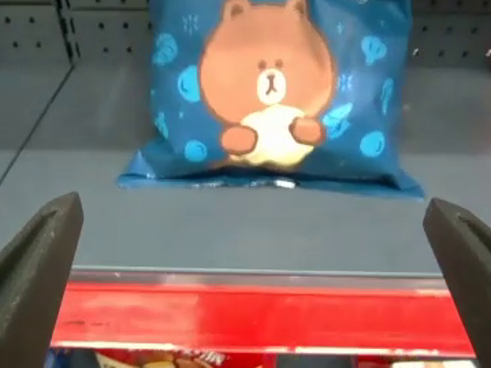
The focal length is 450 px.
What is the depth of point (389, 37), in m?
0.295
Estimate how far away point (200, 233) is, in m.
0.293
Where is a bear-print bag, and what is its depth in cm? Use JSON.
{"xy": [279, 52], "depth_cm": 26.9}
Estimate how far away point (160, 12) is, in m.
0.277
